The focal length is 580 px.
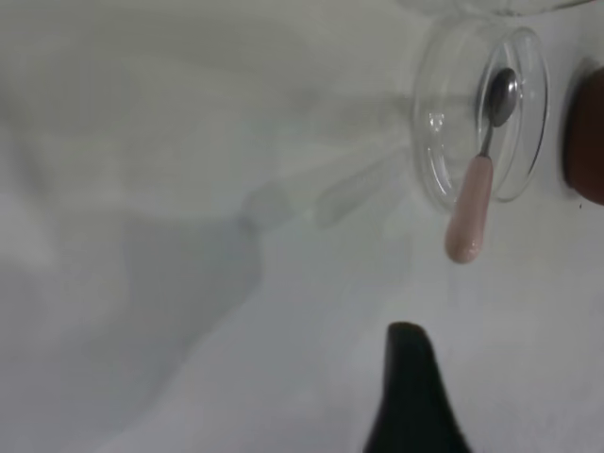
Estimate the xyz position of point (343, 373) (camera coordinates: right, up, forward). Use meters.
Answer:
(0.014, -0.056, 0.231)

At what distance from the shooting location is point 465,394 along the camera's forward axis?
324mm

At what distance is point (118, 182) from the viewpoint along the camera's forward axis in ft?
0.473

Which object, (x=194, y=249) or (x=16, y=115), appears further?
(x=194, y=249)

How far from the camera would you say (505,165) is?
310mm

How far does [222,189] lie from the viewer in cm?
16.9

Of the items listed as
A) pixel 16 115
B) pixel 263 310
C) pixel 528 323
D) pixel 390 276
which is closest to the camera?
pixel 16 115

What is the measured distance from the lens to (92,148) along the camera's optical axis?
13.8 cm

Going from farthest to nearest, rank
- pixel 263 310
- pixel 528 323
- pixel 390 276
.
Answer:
pixel 528 323 → pixel 390 276 → pixel 263 310

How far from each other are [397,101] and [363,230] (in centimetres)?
5.3

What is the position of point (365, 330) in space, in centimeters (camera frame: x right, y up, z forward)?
(2.4, -4.0, 23.8)

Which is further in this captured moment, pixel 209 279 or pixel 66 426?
pixel 209 279

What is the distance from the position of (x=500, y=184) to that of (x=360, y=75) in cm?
13.6

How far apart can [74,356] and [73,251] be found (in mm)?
26

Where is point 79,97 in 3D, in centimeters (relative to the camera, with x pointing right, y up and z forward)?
(-5.2, 3.1, 13.4)

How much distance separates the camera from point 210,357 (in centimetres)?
17.7

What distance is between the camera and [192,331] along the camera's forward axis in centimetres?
17.0

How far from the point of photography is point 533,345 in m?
0.394

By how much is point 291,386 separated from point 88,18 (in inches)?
5.35

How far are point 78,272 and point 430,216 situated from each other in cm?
16.6

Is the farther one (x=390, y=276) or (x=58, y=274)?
(x=390, y=276)

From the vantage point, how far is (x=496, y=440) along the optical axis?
0.373 meters
